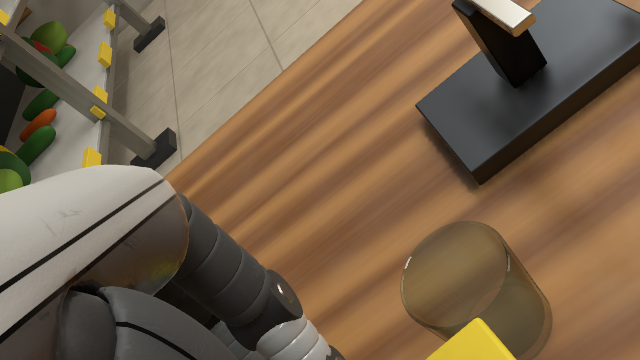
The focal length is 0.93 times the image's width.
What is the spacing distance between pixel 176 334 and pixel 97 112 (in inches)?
105.30

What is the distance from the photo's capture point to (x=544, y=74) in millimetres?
438

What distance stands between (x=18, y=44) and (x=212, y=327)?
2533mm

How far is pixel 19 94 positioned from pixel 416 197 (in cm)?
433.4

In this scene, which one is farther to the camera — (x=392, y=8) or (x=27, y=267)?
(x=392, y=8)

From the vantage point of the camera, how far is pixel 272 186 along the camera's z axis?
0.618 metres

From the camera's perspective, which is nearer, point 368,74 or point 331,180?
point 331,180

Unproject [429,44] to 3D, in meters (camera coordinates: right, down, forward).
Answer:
(0.108, -0.133, 0.586)

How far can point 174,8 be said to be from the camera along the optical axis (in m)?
4.158

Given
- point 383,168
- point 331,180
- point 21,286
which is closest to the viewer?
point 21,286

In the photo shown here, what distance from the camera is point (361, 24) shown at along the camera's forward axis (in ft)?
2.289

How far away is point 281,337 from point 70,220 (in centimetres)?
7.6

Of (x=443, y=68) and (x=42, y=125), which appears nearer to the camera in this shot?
(x=443, y=68)

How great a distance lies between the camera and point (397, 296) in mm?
430

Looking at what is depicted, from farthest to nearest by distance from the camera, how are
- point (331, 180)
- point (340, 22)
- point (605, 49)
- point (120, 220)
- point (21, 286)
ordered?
point (340, 22) → point (331, 180) → point (605, 49) → point (120, 220) → point (21, 286)

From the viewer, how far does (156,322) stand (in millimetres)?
85

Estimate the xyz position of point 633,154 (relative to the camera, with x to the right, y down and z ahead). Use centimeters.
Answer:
(19.7, -1.6, 37.5)

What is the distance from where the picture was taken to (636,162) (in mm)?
371

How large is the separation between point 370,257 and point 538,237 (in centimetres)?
13.4

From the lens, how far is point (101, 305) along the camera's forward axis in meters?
0.085

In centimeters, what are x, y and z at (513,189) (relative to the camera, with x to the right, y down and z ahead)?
(13.6, 0.7, 41.9)

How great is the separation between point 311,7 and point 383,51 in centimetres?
217.1

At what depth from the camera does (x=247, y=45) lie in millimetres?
2924
